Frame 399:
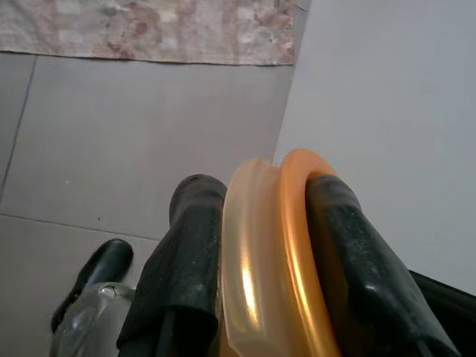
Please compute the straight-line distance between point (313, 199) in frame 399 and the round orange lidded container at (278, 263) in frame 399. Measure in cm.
1.9 cm
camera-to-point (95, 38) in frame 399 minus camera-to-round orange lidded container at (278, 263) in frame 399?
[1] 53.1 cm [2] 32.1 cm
[1]
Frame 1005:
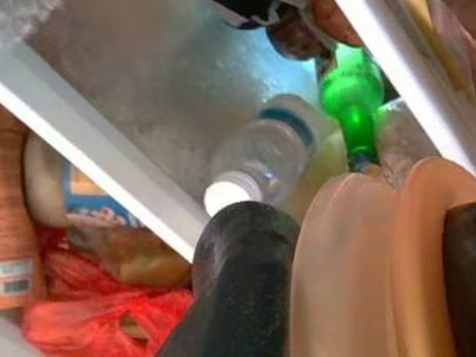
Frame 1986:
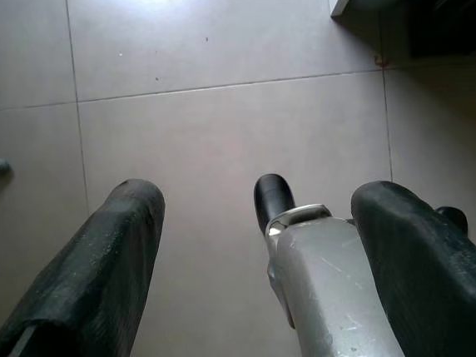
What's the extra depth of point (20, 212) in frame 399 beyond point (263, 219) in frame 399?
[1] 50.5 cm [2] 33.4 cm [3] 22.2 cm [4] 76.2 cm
[1]
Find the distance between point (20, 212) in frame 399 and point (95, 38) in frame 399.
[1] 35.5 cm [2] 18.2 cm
[1]
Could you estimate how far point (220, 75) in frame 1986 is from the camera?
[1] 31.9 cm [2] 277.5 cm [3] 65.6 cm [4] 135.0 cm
[3]
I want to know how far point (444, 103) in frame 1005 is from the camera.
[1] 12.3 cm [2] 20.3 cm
[2]
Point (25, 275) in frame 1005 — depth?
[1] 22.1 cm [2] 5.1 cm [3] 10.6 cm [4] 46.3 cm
[4]
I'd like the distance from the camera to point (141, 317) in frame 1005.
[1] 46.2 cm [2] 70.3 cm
[1]
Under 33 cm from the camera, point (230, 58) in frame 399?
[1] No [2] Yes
[1]
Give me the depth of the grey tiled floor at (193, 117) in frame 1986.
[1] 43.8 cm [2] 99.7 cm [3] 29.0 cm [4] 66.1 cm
[4]
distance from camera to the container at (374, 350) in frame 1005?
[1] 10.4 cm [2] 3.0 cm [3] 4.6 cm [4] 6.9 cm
[4]
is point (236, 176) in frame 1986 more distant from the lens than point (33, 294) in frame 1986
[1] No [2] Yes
[2]
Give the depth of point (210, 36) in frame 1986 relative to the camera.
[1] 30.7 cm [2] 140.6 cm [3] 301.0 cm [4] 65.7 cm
[4]
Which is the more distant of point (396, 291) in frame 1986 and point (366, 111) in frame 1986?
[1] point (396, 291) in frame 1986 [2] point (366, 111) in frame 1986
[2]
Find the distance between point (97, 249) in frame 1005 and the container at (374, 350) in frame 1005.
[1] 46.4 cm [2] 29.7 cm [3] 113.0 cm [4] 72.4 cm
[1]
